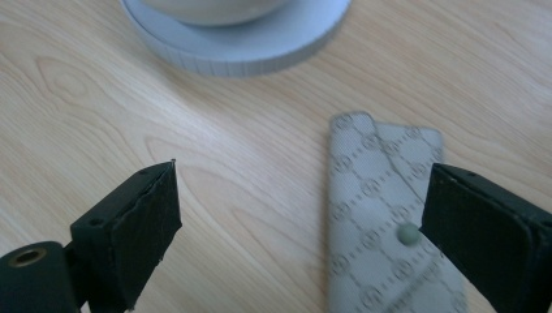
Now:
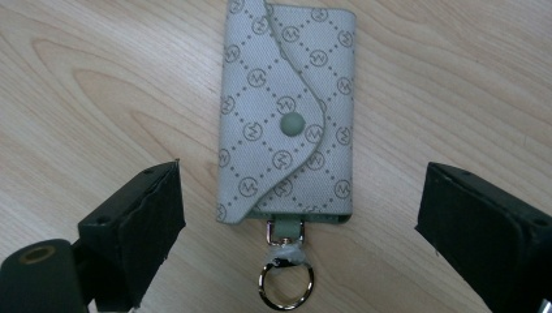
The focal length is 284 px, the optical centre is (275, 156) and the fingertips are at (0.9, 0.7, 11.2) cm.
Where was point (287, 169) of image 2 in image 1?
[409, 279]
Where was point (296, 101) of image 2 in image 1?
[409, 211]
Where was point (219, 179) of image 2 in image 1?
[336, 287]
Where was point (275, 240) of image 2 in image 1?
out of view
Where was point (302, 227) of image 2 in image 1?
out of view
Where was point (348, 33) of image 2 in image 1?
[439, 149]
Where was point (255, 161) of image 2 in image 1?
[376, 270]
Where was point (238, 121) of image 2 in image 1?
[356, 229]
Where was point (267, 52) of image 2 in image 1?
[379, 166]
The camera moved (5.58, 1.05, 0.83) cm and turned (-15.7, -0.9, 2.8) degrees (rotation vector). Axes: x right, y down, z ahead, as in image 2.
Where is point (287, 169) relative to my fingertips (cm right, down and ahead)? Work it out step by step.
Same point in image 1: (409, 279)
Lens distortion: small
Without the rotation = (409, 279) rotated by (15.7, 0.9, -2.8) degrees = (408, 189)
Shift in x = 408 - 287 = 121 px
Pixels from centre = 408 - 275 = 133 px
Depth = (focal length * move right - pixels from centre * move ahead) / shift = (284 * 5.58 - 133 * 0.83) / 121 = (1584.72 - 110.39) / 121 = 1474.33 / 121 = 12.2 cm
Right of the camera = (x - centre x) * depth / focal length = (287 - 275) * 12.2 / 284 = 0.5 cm
Down from the camera = (y - centre y) * depth / focal length = (169 - 156) * 12.2 / 284 = 0.6 cm
Offset = (right, down, depth) - fingertips = (0.5, 0.6, 12.2) - (0.9, 0.7, 11.2) = (-0.4, -0.1, 1.0) cm
Would closing now pinch that exact spot? maybe
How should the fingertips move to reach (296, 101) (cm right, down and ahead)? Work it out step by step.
Same point in image 1: (409, 211)
Lens distortion: small
Without the rotation = (409, 211) rotated by (15.7, 0.9, -2.8) degrees = (413, 126)
Shift in x = 413 - 296 = 117 px
Pixels from centre = 413 - 275 = 138 px
Depth = (focal length * move right - pixels from centre * move ahead) / shift = (284 * 5.58 - 138 * 0.83) / 117 = (1584.72 - 114.54) / 117 = 1470.18 / 117 = 12.6 cm
Right of the camera = (x - centre x) * depth / focal length = (296 - 275) * 12.6 / 284 = 0.9 cm
Down from the camera = (y - centre y) * depth / focal length = (101 - 156) * 12.6 / 284 = -2.4 cm
Offset = (right, down, depth) - fingertips = (0.9, -2.4, 12.6) - (0.9, 0.7, 11.2) = (0.0, -3.1, 1.4) cm
Would closing now pinch that exact spot? no
